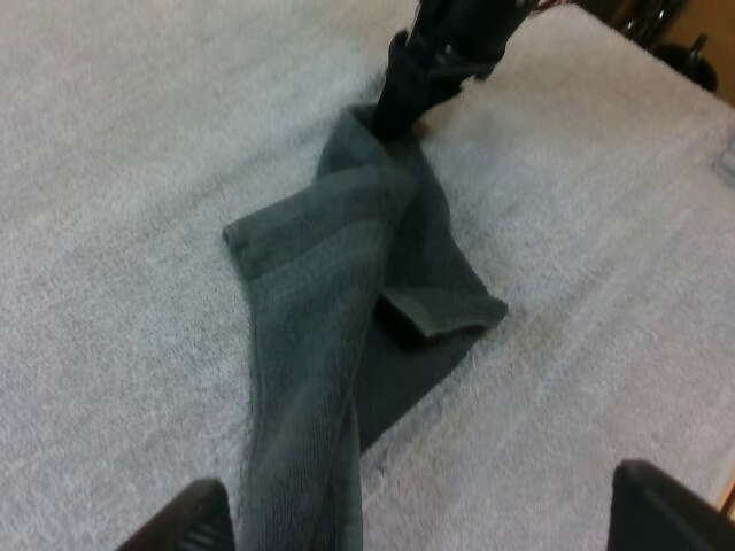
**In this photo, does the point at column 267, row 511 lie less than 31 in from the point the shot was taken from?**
yep

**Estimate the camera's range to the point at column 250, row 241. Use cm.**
Maybe 42.3 cm.

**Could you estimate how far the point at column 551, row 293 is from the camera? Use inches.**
Close to 17.3 in.

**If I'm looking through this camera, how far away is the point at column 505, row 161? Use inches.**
Maybe 19.2 in.

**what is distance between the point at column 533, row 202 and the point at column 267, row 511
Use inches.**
I'd say 10.5 in.

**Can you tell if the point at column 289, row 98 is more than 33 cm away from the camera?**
yep

